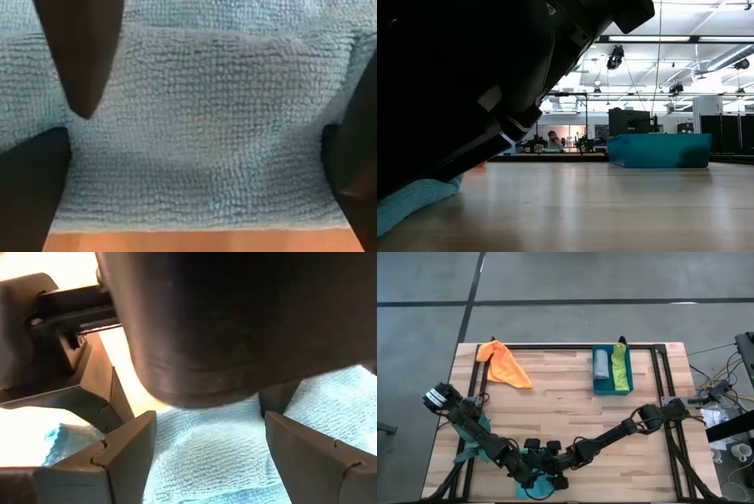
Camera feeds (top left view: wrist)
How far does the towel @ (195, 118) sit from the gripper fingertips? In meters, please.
0.012
